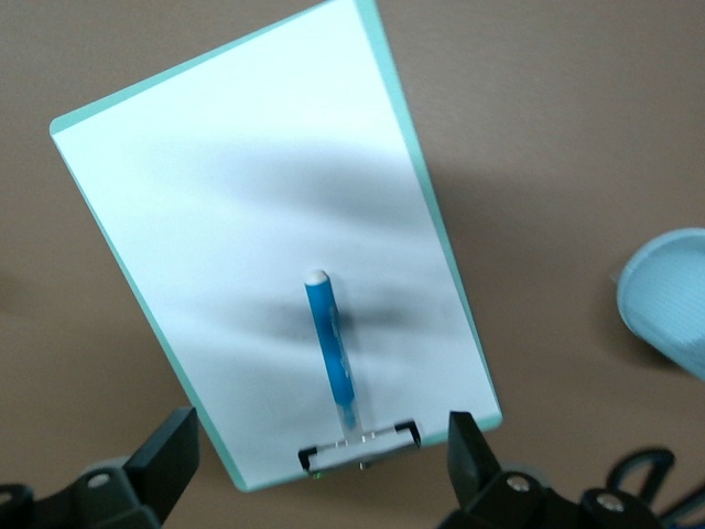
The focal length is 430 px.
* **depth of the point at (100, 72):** 0.266 m
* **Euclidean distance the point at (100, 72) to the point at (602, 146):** 0.317 m
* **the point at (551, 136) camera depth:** 0.263 m
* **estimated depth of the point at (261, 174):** 0.277 m
